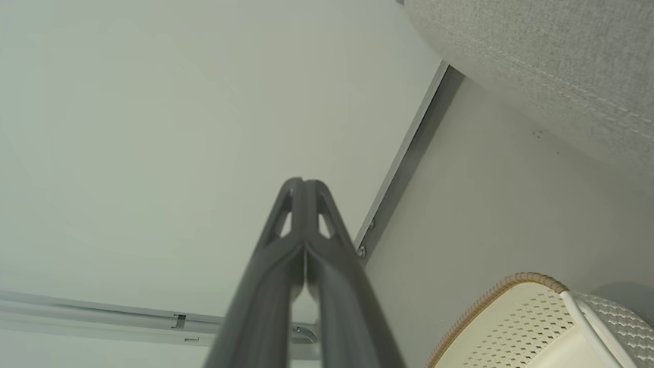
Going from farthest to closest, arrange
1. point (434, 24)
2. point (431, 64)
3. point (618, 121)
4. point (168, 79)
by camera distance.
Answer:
point (431, 64) > point (168, 79) > point (434, 24) > point (618, 121)

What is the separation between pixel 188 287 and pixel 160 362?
193 millimetres

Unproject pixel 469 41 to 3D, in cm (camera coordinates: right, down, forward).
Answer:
(11.9, -12.0, 31.5)

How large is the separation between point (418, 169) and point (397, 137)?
11.5 centimetres

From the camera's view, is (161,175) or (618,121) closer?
(618,121)

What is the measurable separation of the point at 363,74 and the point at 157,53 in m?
0.42

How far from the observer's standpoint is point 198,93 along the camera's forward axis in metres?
0.73

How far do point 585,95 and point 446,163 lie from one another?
64.1cm

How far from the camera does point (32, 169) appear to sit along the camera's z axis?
0.75 metres

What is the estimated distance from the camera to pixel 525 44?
247mm

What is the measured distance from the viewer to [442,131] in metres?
0.88

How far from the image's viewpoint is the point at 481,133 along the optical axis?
0.76 meters

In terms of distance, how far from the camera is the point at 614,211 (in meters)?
0.51

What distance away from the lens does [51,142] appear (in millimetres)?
724

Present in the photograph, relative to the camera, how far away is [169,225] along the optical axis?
889 millimetres

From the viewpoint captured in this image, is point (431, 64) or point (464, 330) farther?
point (431, 64)

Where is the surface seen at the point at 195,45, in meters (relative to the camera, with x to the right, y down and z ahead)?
(-0.254, -0.267, 0.682)

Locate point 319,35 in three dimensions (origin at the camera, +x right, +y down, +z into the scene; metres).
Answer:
(-0.014, -0.292, 0.717)

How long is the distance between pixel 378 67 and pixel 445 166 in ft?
0.87

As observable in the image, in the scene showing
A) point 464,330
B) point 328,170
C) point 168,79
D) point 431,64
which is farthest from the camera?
point 328,170

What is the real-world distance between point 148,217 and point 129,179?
111 mm

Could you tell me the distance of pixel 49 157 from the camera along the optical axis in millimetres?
741

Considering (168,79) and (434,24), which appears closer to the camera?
(434,24)
